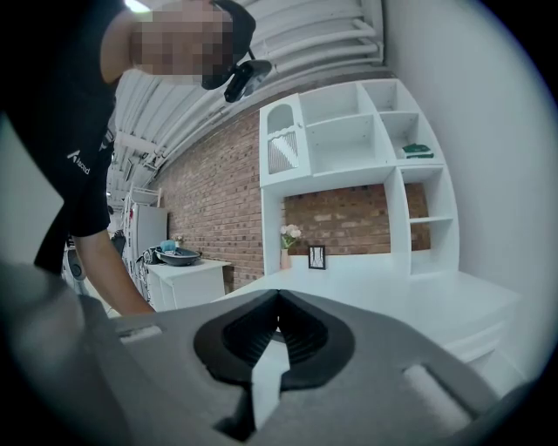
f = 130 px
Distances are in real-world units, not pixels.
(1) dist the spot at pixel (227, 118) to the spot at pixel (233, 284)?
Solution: 221.2cm
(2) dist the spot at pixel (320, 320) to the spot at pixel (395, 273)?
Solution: 74.6cm
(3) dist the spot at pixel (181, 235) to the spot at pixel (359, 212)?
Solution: 230.9cm
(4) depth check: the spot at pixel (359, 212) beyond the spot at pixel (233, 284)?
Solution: no
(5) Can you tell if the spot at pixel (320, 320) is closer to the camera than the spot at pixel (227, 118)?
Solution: yes
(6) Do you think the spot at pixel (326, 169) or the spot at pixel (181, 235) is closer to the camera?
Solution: the spot at pixel (326, 169)
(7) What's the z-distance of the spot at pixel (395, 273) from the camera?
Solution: 50.5cm
